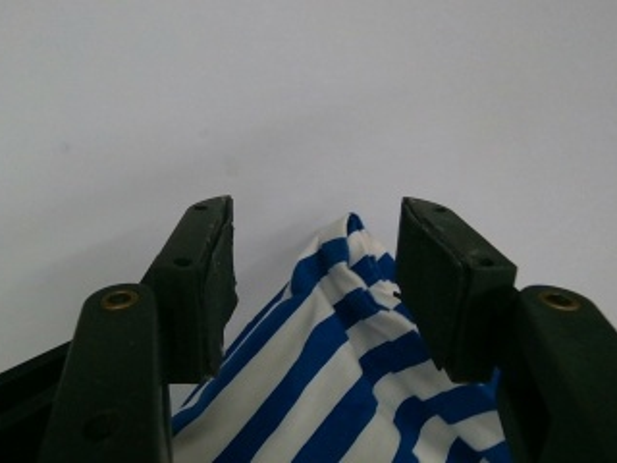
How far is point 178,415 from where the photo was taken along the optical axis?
117 millimetres

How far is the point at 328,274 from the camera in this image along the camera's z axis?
15.0cm

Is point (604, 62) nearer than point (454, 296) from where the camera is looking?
No

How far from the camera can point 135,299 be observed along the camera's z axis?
7.1 cm

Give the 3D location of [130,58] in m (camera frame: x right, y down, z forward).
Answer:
(-0.078, -0.075, 0.178)

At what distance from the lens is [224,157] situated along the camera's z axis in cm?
17.1

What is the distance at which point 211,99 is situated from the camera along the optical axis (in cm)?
17.9

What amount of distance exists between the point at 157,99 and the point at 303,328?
0.11 metres

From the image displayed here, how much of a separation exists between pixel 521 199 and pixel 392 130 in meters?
0.07

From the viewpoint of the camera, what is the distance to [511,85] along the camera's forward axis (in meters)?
0.23

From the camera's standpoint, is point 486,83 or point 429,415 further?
point 486,83

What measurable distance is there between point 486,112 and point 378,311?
0.441 ft

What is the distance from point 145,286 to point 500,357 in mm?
66

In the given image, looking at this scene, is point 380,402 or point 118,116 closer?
point 380,402

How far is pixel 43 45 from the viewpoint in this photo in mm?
170

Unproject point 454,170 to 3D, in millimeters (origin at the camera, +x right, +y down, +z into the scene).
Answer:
(68, -28, 198)

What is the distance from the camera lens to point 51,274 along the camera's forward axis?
0.14 m
